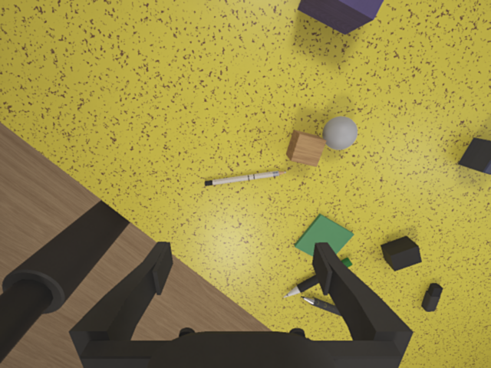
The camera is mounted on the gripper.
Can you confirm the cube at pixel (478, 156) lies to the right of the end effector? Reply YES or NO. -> YES.
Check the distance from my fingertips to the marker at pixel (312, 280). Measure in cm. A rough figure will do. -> Estimated at 30 centimetres.
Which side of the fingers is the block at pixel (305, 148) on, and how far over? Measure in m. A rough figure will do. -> About 0.07 metres to the right.
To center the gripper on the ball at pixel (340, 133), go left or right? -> I'd say right.
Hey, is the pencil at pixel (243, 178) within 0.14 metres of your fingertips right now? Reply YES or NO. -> NO.
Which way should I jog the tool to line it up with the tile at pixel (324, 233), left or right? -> Confirmed: right.
